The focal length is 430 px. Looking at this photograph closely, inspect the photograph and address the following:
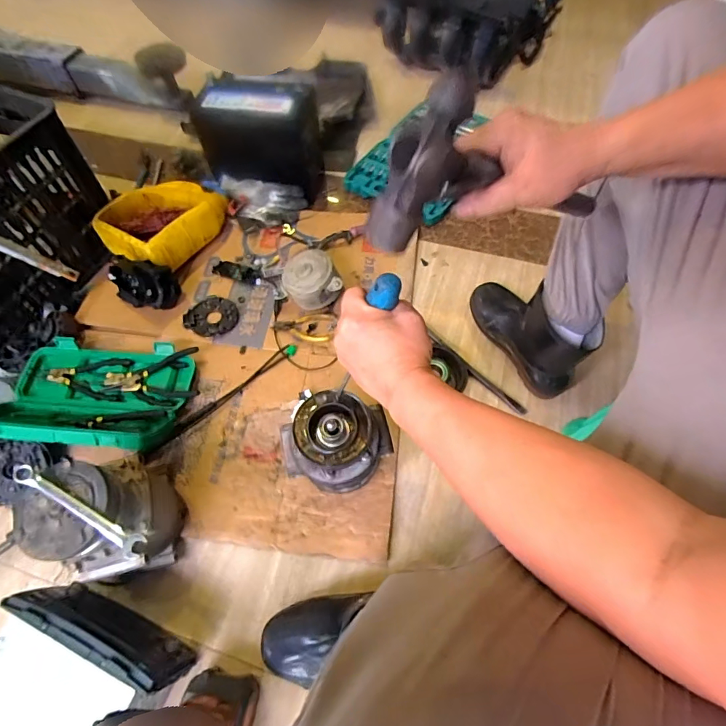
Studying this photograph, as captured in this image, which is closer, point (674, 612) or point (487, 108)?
point (674, 612)

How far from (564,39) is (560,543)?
1799mm

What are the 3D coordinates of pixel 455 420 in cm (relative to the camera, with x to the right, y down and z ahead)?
(6.8, 4.3, 31.8)

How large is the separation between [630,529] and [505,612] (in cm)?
7.9

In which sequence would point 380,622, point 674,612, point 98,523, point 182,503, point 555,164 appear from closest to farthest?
point 674,612 < point 380,622 < point 555,164 < point 98,523 < point 182,503

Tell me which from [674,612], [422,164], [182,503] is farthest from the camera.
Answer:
[182,503]

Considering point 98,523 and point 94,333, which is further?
point 94,333

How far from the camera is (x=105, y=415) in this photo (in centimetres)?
70.2

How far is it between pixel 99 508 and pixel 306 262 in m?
0.52

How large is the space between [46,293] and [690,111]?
3.387 feet

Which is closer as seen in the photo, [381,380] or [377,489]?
[381,380]

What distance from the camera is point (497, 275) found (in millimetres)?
894

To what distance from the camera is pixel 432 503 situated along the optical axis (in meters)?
0.67

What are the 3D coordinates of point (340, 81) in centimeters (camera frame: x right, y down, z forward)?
(-6.2, -79.1, 121.1)

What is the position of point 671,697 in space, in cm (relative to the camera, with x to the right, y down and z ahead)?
(14.0, 15.2, 19.7)

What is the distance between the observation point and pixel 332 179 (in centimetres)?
108.8

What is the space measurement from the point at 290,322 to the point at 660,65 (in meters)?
0.63

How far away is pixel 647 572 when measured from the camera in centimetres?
20.8

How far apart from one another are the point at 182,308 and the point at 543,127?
2.360ft

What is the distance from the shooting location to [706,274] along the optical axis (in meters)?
0.36

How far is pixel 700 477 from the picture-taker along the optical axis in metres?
0.29

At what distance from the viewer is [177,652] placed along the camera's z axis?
53.9cm

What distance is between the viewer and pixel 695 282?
367 mm
